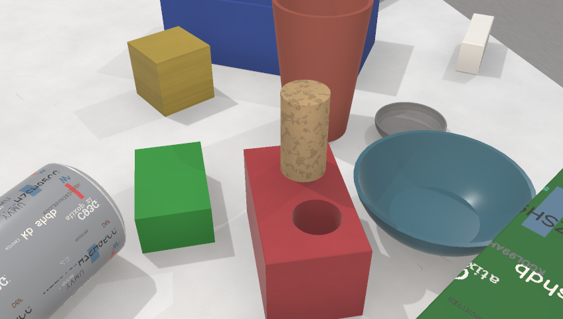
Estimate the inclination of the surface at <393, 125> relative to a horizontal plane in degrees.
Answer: 0 deg.
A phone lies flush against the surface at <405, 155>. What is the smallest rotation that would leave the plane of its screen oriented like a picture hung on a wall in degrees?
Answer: 34 deg.
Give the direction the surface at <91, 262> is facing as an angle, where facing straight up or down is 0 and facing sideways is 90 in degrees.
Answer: 86 deg.
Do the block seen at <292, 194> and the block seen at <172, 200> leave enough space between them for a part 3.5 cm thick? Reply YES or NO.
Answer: NO.
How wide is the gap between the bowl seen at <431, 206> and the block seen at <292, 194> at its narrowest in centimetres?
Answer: 1.2 cm.
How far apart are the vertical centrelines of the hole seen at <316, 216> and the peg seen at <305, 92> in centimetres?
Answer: 4.2 cm.
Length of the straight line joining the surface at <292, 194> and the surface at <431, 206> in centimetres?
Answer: 11.5 cm.
